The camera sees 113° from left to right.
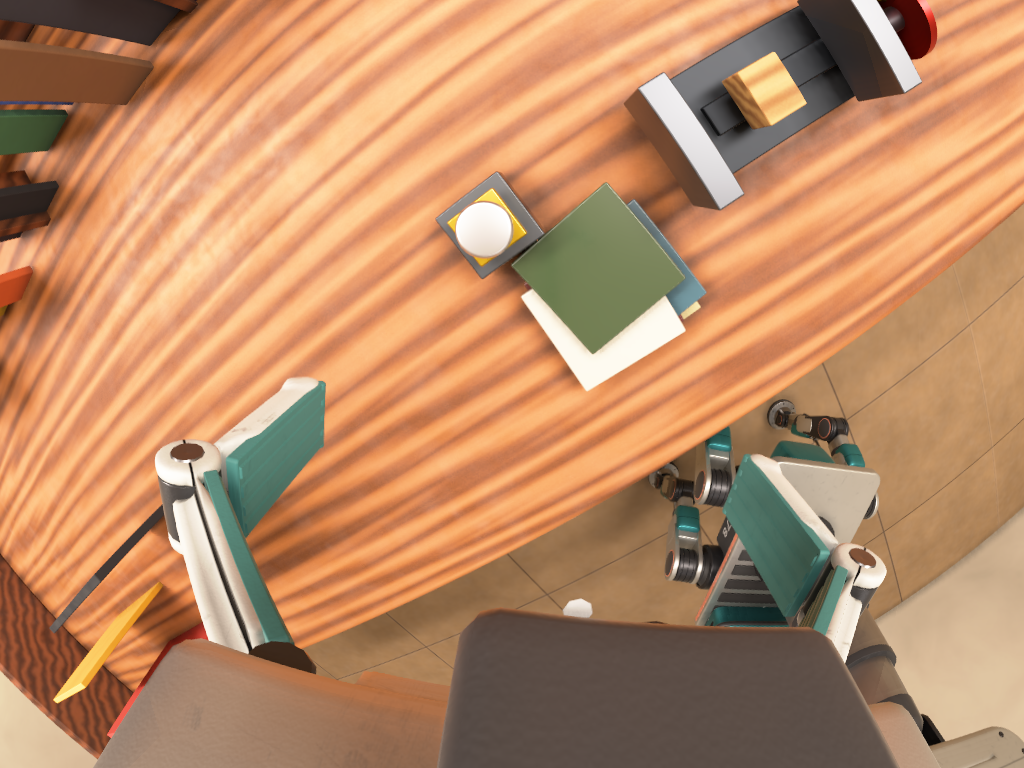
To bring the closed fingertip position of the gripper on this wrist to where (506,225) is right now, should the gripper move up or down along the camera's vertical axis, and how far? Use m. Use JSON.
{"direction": "up", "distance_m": 0.165}

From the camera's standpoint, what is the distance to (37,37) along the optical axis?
17.42 inches

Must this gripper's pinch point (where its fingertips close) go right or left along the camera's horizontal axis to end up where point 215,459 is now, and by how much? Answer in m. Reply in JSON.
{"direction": "left", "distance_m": 0.077}

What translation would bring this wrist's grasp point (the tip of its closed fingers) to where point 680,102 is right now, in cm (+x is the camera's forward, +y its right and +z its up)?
(21.2, 13.6, 26.3)

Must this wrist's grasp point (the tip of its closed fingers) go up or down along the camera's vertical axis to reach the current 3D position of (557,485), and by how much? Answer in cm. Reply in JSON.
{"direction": "down", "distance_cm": 10.8}

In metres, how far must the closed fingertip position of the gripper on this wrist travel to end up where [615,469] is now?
0.50

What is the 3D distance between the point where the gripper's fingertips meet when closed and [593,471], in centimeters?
49.5

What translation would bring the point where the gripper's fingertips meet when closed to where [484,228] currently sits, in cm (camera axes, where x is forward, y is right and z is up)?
(28.5, -3.3, 16.3)

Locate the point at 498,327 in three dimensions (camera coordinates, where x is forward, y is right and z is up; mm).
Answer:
(586, -15, 64)

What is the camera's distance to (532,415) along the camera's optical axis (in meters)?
0.62

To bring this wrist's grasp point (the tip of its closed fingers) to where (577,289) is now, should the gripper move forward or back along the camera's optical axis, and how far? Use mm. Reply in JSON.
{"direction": "forward", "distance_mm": 353}

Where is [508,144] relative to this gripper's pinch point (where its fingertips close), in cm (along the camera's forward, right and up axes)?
(33.9, -1.2, 27.6)

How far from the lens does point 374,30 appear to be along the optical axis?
1.528 feet

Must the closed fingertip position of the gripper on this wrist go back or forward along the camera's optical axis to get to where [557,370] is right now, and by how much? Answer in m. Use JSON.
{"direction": "forward", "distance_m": 0.430}

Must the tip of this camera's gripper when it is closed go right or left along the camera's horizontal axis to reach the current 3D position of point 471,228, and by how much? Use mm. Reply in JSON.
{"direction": "left", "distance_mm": 45}

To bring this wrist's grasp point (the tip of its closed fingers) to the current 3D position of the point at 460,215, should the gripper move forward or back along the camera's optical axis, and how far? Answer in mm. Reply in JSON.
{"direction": "forward", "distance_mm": 282}

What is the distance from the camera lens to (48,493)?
774 mm

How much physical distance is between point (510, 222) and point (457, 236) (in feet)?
0.17

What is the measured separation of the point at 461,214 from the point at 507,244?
0.05 metres

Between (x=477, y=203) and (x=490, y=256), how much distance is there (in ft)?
0.17
